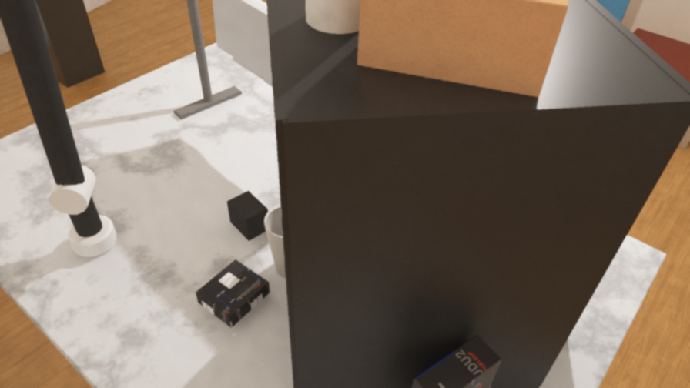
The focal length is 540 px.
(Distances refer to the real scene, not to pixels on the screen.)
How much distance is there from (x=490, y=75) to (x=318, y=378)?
16.06 inches

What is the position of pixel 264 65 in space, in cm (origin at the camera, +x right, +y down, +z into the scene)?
(-14.0, -22.4, 93.4)

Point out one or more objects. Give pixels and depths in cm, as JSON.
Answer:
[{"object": "block", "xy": [247, 215], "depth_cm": 89.5}, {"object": "box", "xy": [232, 292], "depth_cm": 81.0}]

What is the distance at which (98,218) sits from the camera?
0.874 m

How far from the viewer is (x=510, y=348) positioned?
2.141 ft

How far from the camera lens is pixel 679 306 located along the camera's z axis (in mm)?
1839

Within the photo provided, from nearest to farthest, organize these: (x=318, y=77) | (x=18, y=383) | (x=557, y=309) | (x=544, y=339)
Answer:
(x=318, y=77)
(x=557, y=309)
(x=544, y=339)
(x=18, y=383)

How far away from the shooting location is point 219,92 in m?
1.239

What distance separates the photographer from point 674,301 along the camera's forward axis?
1855 millimetres

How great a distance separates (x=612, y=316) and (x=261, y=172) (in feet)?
2.176

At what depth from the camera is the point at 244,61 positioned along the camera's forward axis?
97.8 centimetres

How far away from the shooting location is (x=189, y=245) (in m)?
0.913

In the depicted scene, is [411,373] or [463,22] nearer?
[463,22]

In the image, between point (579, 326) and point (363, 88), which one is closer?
point (363, 88)

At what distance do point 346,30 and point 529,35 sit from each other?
0.547 feet

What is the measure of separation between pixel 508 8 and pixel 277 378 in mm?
568

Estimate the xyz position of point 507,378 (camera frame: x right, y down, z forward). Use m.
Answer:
(0.213, 0.242, 0.706)

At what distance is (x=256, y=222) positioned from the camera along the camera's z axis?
90.8 cm
